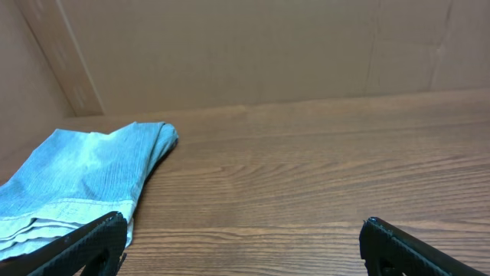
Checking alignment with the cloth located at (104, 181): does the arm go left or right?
Left
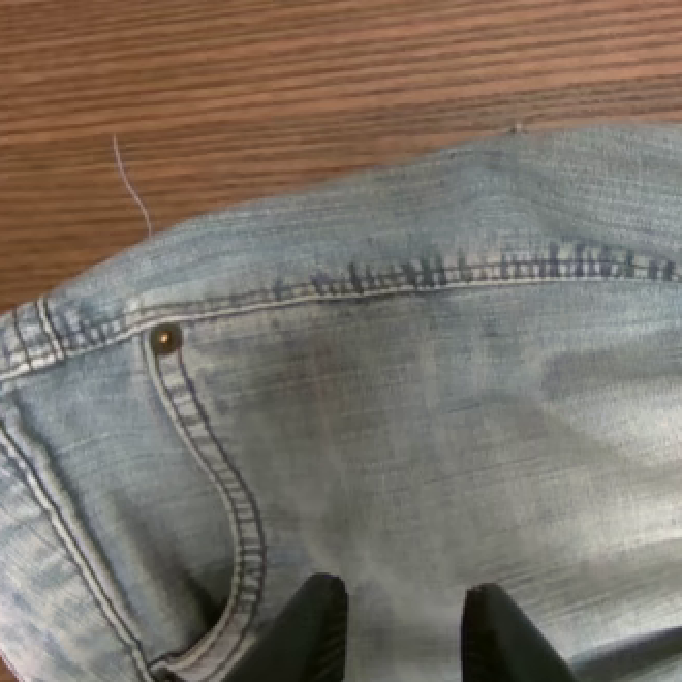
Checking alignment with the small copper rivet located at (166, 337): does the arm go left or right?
Left
